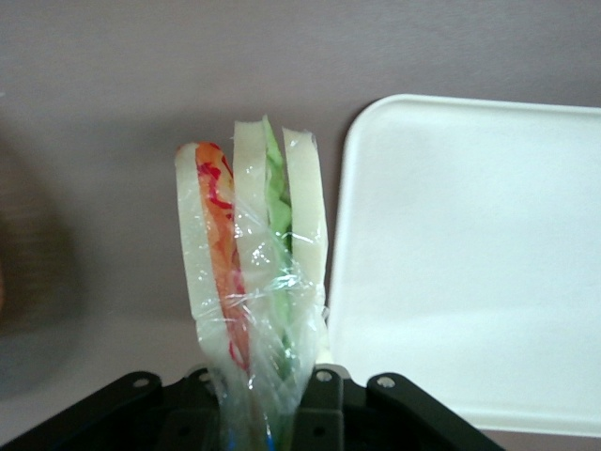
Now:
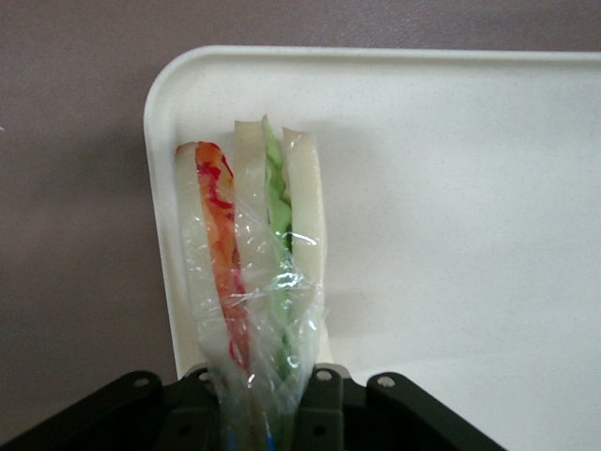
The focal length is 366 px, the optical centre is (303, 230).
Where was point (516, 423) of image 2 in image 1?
[570, 380]
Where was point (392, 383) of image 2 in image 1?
on the gripper
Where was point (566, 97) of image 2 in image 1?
out of view
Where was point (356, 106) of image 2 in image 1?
[491, 136]
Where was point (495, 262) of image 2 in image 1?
[573, 255]
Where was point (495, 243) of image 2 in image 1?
[575, 241]
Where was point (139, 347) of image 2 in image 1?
hidden
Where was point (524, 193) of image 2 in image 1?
out of view
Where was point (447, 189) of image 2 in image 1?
[546, 199]
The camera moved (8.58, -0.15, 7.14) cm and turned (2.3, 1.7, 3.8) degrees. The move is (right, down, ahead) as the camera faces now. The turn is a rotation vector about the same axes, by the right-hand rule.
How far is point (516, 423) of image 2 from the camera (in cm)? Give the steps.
Same point in image 1: (570, 380)
Lens distortion: small
With the camera's turn undone = (570, 380) rotated by (-2.3, -1.7, -3.8) degrees = (568, 376)
Disparity in x = 568 - 516 = 52 px
Pixels from centre = 568 - 303 = 265 px
Depth = (focal length · move right - pixels from centre · move ahead) / disparity = (366 · 8.58 - 265 · 7.14) / 52 = (3140.28 - 1892.1) / 52 = 1248.18 / 52 = 24.0 cm
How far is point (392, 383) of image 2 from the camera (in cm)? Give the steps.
Same point in image 1: it moves with the camera, so can't triangulate
Depth by eye ≈ 11.0 cm
